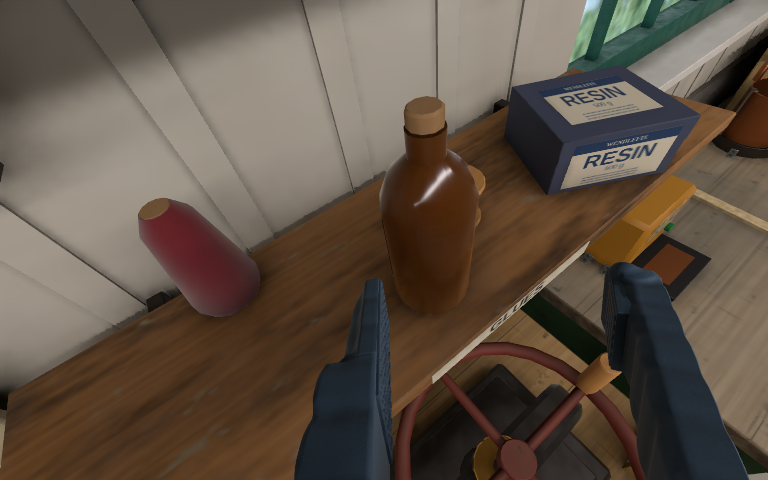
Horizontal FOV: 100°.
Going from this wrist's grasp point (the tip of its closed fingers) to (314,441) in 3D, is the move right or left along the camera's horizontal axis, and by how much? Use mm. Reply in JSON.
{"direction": "left", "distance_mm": 22}

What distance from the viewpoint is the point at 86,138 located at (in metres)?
0.255

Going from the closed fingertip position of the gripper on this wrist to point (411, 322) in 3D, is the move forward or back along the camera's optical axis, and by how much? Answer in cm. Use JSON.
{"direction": "forward", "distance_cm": 7.4}

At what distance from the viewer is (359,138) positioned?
1.340ft

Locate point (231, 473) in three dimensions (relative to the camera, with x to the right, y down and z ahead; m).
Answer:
(-0.105, 0.161, 0.221)

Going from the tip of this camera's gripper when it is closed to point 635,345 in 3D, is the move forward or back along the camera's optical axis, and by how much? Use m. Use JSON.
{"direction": "back", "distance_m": 0.074}

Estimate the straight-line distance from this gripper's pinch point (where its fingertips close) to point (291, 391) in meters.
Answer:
0.120

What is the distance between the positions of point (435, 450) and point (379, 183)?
522 mm

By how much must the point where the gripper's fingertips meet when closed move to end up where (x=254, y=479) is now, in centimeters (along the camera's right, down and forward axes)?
(-8.9, 12.3, 1.7)

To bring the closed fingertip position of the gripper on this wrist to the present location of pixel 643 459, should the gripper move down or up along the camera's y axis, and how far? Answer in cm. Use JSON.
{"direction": "down", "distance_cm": 3.1}

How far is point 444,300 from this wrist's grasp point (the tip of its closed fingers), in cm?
7.5

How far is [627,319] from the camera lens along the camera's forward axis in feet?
0.439

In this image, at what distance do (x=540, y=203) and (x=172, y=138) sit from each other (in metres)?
0.364

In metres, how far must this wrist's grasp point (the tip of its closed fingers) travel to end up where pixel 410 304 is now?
0.079

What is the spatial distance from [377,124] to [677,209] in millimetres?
886

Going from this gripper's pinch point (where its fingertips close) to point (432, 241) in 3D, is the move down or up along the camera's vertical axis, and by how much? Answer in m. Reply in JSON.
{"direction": "up", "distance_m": 0.038}

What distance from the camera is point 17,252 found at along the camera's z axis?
267 millimetres

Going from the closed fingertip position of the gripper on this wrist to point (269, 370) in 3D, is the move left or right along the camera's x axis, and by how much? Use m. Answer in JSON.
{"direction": "left", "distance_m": 0.096}

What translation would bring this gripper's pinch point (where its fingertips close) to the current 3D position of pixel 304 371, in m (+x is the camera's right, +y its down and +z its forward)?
(-0.066, 0.067, 0.059)

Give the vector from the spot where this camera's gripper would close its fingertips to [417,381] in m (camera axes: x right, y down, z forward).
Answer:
(0.024, 0.068, 0.043)
